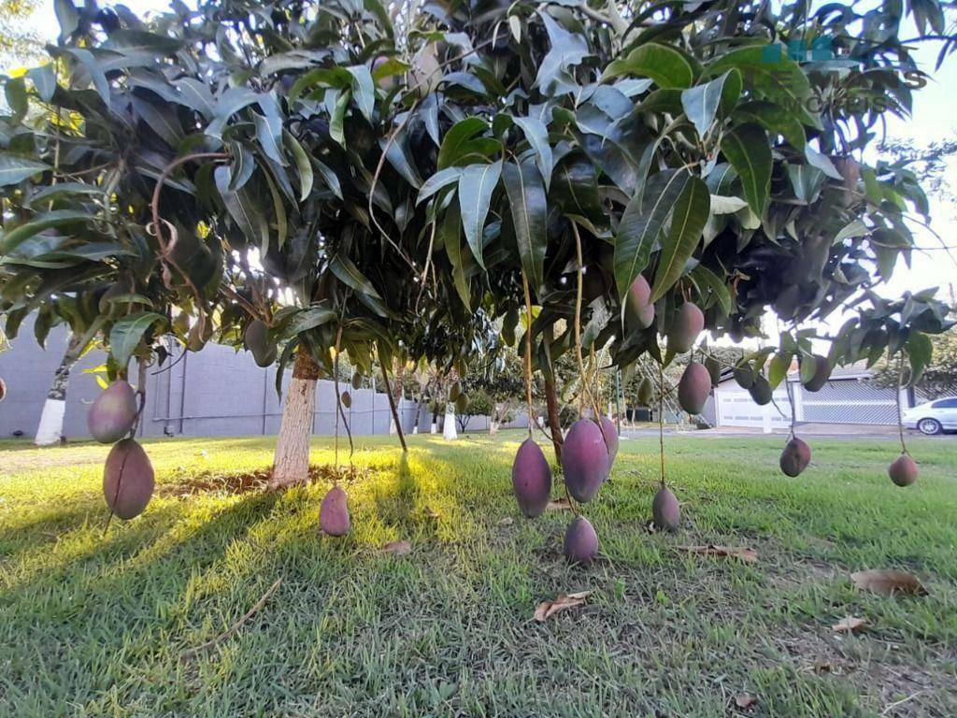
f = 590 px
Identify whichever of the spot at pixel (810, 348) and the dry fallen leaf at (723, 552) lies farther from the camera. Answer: The dry fallen leaf at (723, 552).
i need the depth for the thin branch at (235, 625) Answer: Roughly 1404 mm.
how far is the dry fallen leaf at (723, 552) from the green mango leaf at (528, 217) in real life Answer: Roughly 1379 mm.
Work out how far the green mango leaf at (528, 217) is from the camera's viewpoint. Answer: Roughly 882 mm.
